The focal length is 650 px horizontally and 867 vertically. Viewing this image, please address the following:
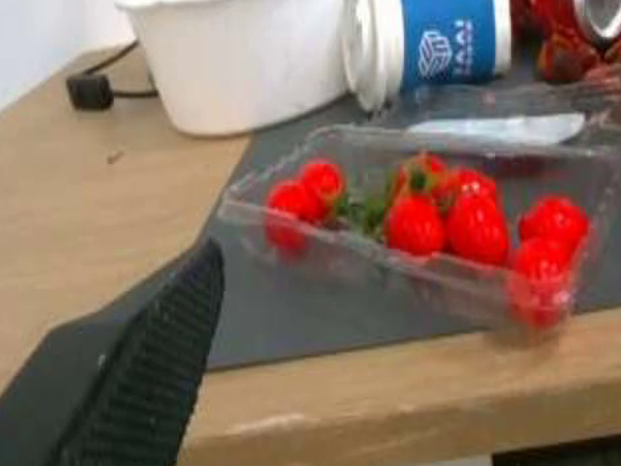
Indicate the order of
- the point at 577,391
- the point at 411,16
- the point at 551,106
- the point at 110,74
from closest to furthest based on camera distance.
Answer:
the point at 577,391 < the point at 551,106 < the point at 411,16 < the point at 110,74

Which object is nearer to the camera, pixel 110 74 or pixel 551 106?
pixel 551 106

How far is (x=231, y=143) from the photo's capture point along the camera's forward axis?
51.3 centimetres

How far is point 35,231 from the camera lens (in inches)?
18.61

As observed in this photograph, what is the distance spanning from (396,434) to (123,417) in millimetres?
167

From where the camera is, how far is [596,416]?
0.224m

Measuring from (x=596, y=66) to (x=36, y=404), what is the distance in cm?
40.0

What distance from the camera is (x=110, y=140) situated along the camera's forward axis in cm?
59.1

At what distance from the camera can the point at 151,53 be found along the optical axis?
0.523 meters

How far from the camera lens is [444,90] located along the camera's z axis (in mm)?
448

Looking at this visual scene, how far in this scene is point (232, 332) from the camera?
1.003ft

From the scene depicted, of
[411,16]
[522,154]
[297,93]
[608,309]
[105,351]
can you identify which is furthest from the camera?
[297,93]

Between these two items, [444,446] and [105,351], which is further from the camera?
[444,446]

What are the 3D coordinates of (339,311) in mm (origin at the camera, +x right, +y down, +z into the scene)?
(15, 27, 295)

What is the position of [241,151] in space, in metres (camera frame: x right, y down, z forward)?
(-0.048, -0.046, 0.498)

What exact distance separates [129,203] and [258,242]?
0.555 ft

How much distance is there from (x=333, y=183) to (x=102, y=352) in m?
0.266

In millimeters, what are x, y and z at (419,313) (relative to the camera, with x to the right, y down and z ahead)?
(48, 27, 278)

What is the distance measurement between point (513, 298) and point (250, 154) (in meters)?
0.283

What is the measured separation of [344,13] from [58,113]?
35.4 cm

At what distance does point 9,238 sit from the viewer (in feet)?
1.543

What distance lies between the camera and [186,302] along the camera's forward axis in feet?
0.358
